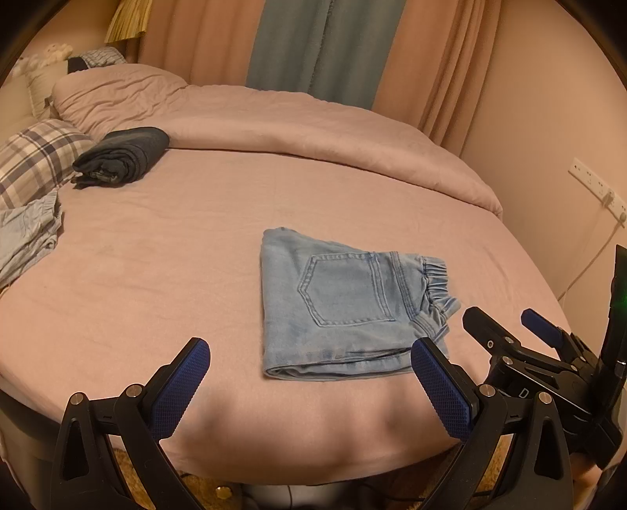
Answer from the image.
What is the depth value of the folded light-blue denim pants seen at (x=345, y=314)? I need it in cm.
approx. 27.2 centimetres

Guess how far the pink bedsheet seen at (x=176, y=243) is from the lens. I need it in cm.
approx. 31.8 centimetres

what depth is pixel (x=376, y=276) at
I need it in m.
approx. 0.304 metres

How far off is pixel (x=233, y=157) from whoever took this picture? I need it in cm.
approx. 57.7 centimetres

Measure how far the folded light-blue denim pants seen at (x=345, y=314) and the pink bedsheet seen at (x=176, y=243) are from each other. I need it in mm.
approx. 256 millimetres

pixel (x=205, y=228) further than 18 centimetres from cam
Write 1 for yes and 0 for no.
1

